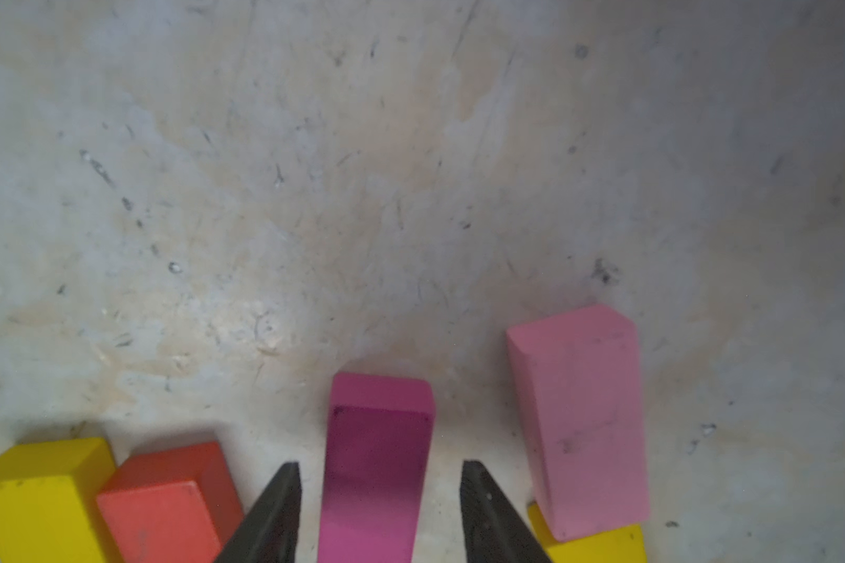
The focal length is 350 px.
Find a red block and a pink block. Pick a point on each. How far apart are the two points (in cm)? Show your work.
Red block: at (168, 503), depth ≈ 9.7 cm
Pink block: at (573, 354), depth ≈ 8.7 cm
Offset in the image plane ≈ 11.3 cm
Depth offset = 9.7 - 8.7 = 1.0 cm
Straight-line distance = √(offset in the image plane² + depth offset²) = √(11.3² + 1.0²) = 11.3 cm
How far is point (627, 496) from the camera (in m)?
0.099
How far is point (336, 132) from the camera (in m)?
0.085
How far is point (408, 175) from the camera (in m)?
0.088
